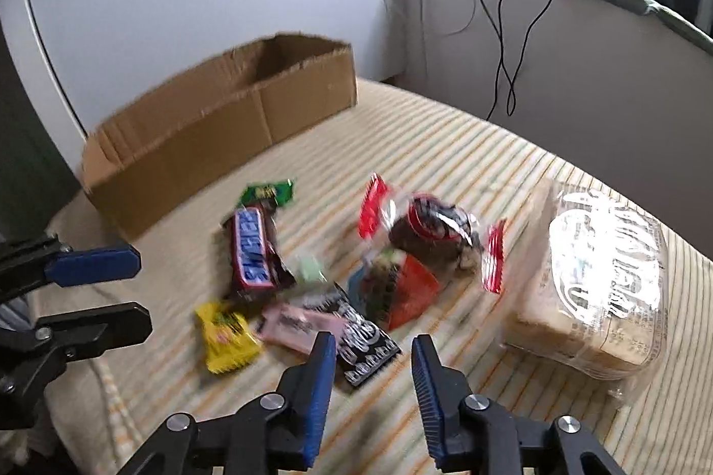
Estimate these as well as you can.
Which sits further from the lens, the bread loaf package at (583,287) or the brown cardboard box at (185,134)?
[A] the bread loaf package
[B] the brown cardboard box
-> B
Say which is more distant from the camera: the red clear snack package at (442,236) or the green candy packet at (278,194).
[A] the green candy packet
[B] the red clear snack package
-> A
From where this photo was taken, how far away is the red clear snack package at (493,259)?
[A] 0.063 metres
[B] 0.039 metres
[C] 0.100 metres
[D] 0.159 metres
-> D
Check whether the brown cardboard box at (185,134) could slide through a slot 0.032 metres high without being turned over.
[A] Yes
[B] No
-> B
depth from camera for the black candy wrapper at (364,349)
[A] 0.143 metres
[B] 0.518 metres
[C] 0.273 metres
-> A
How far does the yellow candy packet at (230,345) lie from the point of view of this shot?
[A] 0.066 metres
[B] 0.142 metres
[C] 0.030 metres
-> B
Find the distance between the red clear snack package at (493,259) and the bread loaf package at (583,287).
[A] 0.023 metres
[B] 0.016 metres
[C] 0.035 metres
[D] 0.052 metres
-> D
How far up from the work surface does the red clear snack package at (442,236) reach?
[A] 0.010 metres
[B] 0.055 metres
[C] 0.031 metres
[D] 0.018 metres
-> C
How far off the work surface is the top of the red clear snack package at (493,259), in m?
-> 0.016 metres.
